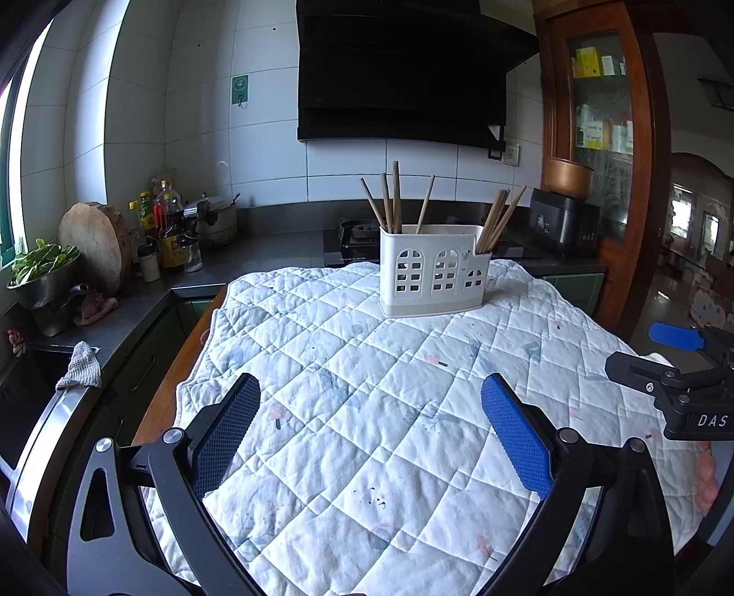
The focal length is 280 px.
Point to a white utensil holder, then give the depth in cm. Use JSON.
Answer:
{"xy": [434, 271], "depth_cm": 45.3}

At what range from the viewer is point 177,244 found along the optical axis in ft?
2.350

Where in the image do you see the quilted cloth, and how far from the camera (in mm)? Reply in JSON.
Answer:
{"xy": [390, 390], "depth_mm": 326}

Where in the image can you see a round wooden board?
(97, 245)

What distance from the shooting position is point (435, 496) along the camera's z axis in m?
0.199

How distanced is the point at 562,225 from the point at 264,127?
1.262m

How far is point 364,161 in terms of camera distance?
1099 millimetres

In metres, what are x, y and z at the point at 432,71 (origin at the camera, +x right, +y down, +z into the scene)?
(0.257, -0.924, 0.869)

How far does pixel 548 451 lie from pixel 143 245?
100.1 cm

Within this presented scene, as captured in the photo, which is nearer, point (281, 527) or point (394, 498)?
point (281, 527)

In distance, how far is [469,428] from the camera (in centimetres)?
26.7

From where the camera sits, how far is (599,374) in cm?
31.5

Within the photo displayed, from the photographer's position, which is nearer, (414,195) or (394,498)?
(394,498)

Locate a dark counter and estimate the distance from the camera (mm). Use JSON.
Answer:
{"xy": [257, 257], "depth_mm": 849}

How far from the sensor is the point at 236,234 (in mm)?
1012

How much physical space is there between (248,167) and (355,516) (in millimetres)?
1219

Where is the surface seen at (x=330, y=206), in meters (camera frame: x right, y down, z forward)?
(-0.165, -0.376, 1.140)

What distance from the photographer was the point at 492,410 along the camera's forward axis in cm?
10.0

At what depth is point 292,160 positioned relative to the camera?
1.049 m

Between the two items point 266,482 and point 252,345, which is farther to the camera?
point 252,345

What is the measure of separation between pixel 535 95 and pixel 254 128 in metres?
1.403
